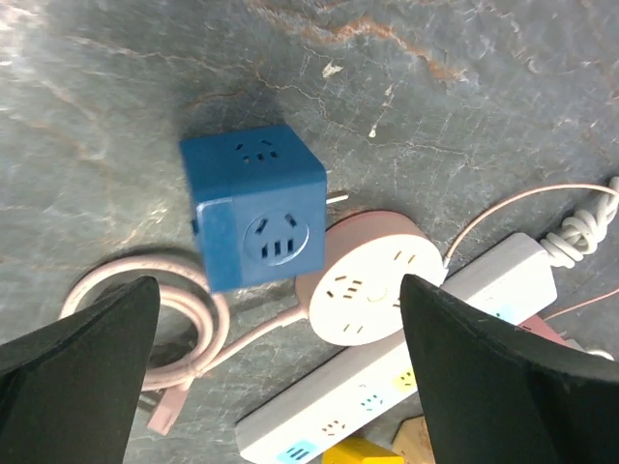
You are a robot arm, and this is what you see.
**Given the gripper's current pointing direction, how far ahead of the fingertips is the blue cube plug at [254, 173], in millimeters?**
55 millimeters

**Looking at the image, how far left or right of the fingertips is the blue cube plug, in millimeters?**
Left: 10 millimeters

